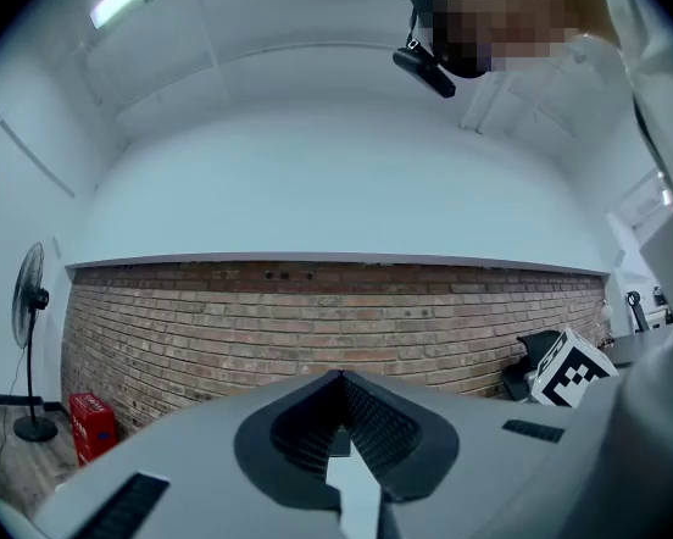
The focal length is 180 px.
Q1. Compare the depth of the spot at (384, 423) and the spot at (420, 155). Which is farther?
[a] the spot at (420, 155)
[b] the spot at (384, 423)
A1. a

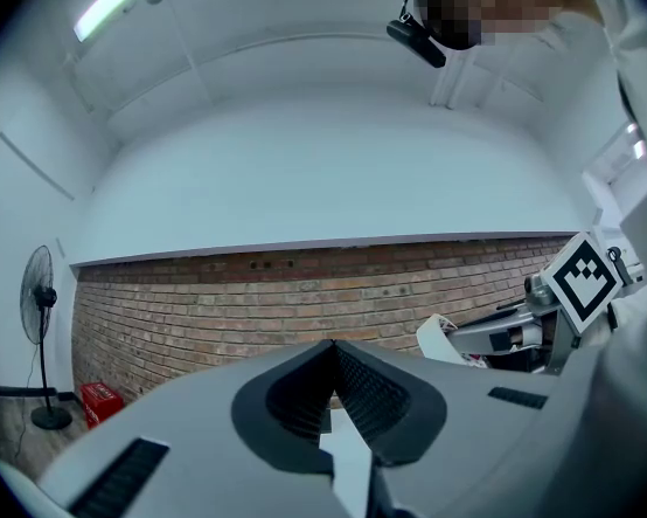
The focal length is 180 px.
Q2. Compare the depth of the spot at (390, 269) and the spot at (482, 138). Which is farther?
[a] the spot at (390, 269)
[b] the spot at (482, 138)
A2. b

